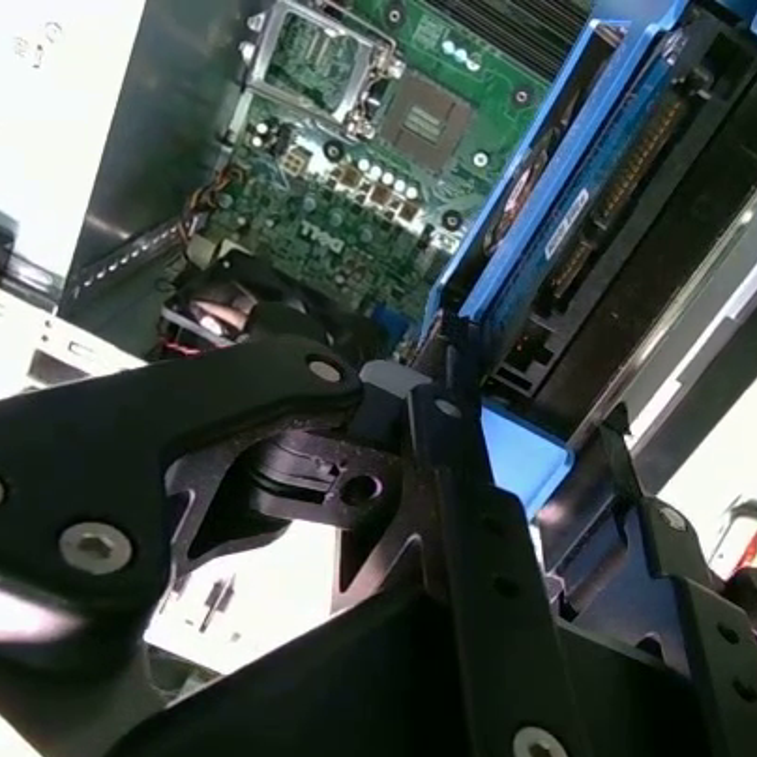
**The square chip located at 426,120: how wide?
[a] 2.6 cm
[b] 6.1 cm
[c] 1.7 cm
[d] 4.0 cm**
d

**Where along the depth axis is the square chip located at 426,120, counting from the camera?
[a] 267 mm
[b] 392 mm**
b

